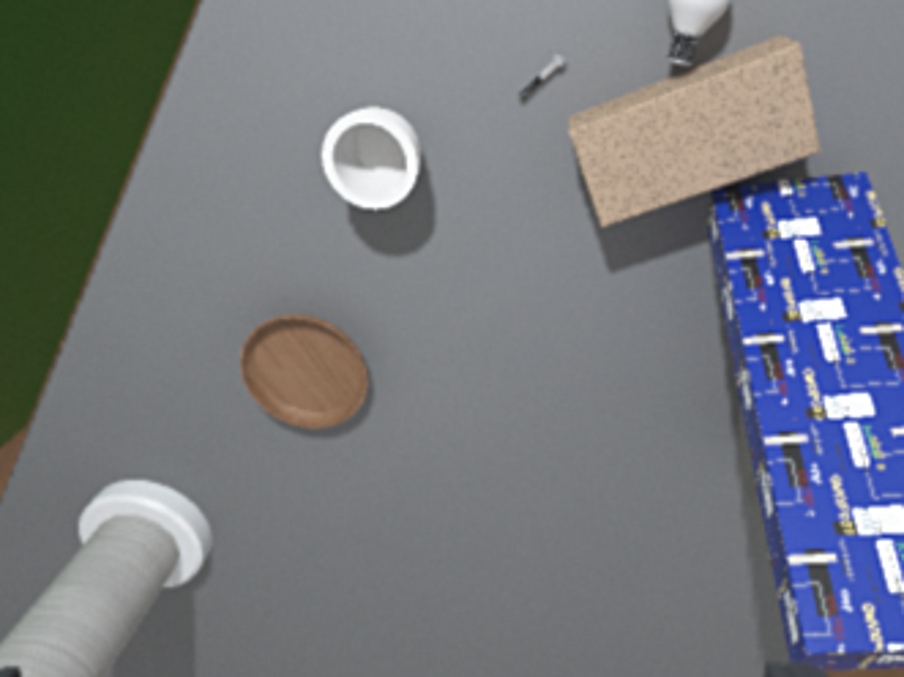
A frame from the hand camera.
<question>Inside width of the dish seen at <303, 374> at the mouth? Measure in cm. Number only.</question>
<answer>7.8</answer>
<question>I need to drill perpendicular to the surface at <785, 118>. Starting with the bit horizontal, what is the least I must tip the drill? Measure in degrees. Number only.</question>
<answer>90</answer>
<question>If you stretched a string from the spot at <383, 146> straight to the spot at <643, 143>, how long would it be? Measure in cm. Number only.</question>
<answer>14.0</answer>
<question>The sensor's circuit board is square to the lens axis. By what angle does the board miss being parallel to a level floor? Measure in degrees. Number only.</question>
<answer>28</answer>
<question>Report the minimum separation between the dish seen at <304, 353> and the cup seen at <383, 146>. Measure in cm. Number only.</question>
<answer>9.0</answer>
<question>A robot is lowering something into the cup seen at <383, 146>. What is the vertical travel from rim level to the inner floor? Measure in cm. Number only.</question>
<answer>3.1</answer>
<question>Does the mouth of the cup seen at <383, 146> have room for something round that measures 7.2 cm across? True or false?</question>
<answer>false</answer>
